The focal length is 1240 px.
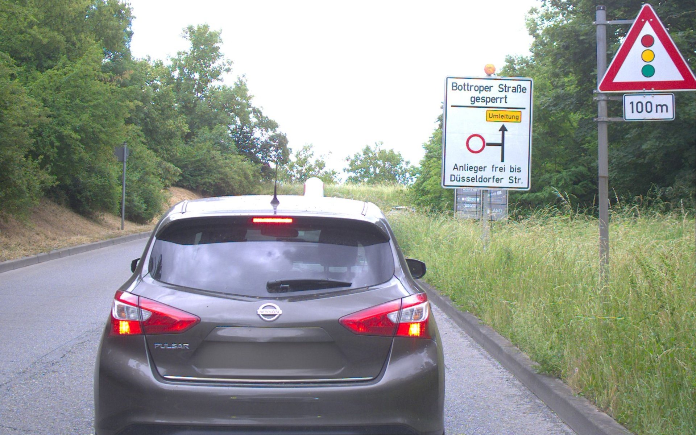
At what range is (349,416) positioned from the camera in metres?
5.74

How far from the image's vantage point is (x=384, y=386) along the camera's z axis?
231 inches

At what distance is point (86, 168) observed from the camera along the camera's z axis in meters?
34.8

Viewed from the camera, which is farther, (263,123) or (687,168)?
(263,123)

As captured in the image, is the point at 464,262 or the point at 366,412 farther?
the point at 464,262

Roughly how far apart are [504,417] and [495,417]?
0.27 ft

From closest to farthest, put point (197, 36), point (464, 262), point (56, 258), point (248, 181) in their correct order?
point (464, 262)
point (56, 258)
point (248, 181)
point (197, 36)

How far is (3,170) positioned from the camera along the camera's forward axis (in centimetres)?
2680

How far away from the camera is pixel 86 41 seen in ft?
120

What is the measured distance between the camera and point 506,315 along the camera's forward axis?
13.5 metres

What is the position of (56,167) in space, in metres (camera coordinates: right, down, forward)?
(-7.43, -1.17, 31.93)

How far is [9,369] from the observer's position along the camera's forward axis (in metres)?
10.7

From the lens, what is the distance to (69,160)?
111 ft

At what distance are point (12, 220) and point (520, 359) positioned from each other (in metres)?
22.8

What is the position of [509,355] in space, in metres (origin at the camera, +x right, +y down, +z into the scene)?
(1.53, 1.32, 11.60)

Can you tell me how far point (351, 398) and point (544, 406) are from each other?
3.75m

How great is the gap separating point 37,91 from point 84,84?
107 inches

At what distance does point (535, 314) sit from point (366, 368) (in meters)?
6.13

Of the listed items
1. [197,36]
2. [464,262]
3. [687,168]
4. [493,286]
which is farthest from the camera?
[197,36]

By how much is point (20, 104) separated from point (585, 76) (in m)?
16.8

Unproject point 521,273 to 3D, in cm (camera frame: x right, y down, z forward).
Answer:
(189, 65, 1335)

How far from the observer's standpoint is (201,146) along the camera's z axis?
74101 mm

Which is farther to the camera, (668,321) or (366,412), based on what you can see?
(668,321)
